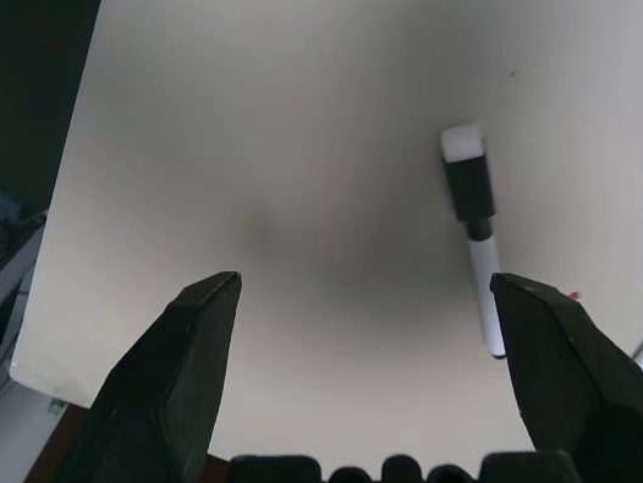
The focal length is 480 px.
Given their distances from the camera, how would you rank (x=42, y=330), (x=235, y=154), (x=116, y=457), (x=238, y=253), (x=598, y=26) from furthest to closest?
(x=42, y=330) → (x=238, y=253) → (x=235, y=154) → (x=598, y=26) → (x=116, y=457)

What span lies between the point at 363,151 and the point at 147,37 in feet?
0.232

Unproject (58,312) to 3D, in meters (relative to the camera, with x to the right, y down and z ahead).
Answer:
(-0.129, 0.035, 0.233)

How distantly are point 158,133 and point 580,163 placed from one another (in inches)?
5.18

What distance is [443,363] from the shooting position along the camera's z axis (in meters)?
0.218

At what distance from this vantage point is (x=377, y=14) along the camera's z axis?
0.124 metres

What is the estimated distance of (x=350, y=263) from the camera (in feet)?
0.603

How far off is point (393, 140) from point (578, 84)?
2.03 inches

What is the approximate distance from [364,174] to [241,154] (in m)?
0.041

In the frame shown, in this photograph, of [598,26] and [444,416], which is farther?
[444,416]

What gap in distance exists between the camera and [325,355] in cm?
22.6

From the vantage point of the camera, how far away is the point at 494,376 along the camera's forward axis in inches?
8.65

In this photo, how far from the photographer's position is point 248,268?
0.193 metres

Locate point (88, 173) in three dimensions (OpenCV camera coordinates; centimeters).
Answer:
(-8.3, -2.5, 17.1)

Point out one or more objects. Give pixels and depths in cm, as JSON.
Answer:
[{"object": "black cap", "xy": [470, 188], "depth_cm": 15.3}]

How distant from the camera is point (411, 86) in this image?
0.443 ft

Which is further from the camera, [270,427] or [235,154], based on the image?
[270,427]

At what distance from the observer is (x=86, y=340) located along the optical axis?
24.7cm
